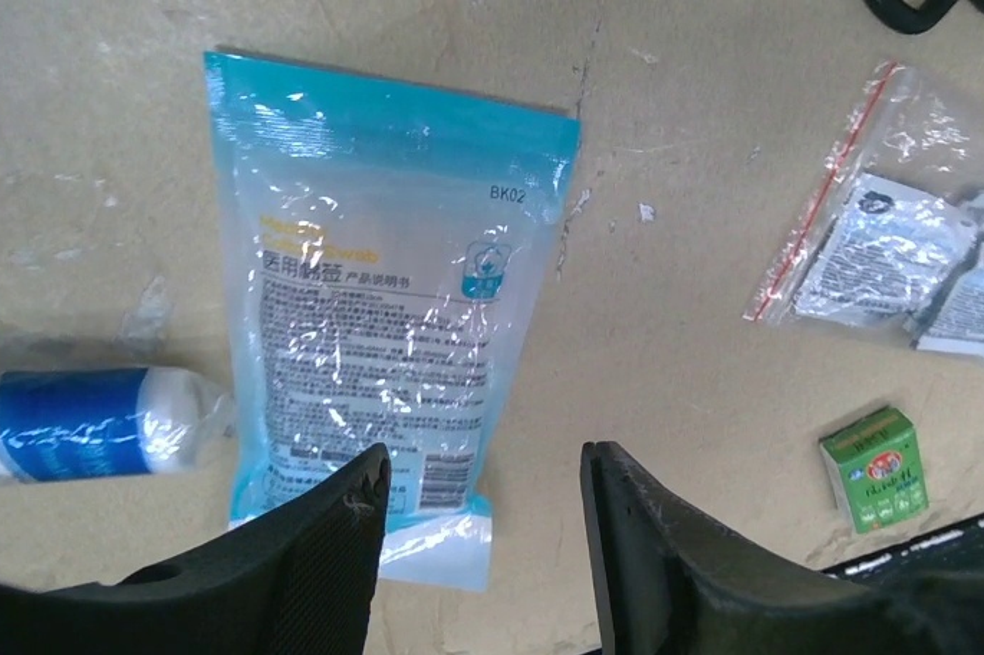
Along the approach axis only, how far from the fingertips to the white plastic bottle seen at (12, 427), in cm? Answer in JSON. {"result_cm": 1.1}
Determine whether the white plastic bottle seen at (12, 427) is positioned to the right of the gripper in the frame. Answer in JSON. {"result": false}
